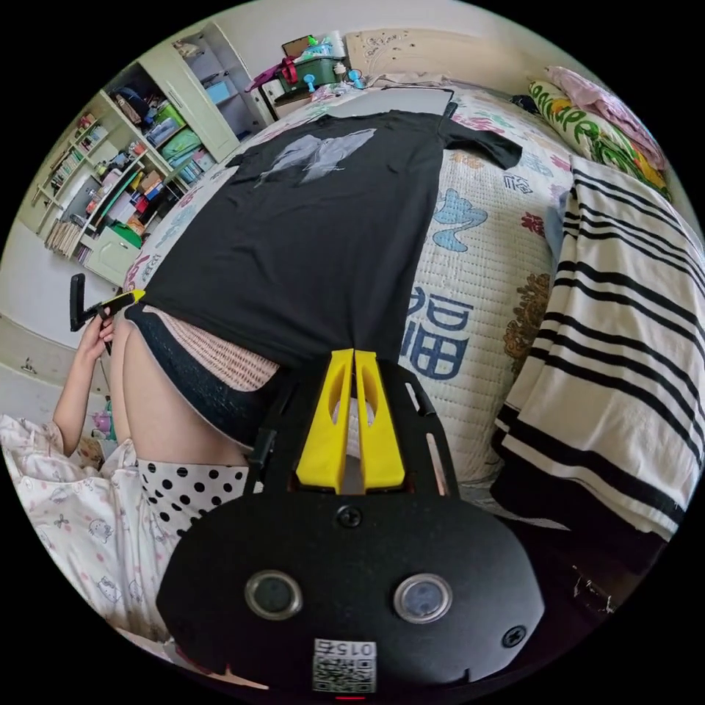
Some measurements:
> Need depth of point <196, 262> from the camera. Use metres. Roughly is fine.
Point <196, 262> sits about 0.39 metres away.
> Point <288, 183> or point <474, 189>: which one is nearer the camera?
That would be point <474, 189>.
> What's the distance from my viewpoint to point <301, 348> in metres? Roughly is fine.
Estimated at 0.29 metres.
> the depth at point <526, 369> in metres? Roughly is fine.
Close to 0.19 metres.
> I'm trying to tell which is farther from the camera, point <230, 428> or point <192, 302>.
Looks like point <192, 302>.
